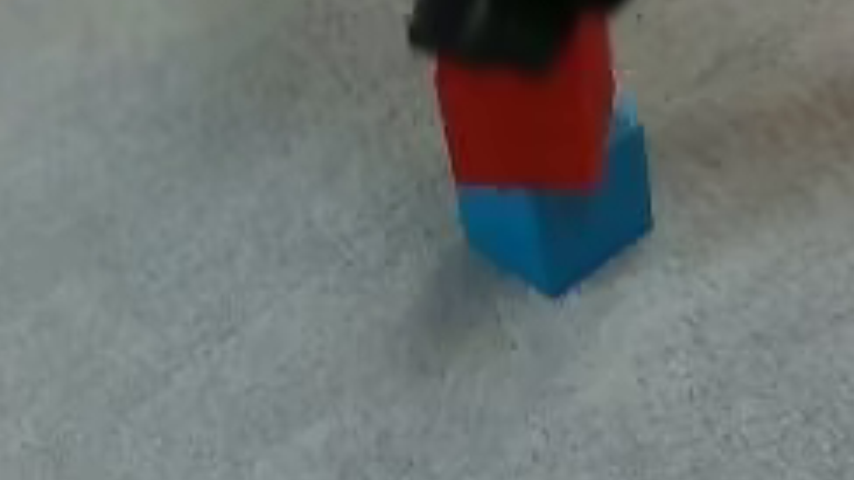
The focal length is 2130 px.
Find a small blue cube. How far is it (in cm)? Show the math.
Pixel: (558, 243)
Endpoints: (488, 254), (644, 167)
Size in pixels = √((644 - 488)² + (254 - 167)²) = 179 px
Physical size ≈ 4.9 cm
Depth = focal length · physical size / size in pixels = 2130 · 4.9 / 179 = 58.3 cm
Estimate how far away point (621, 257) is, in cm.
58.4
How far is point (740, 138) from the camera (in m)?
0.608
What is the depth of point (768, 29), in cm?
63.6
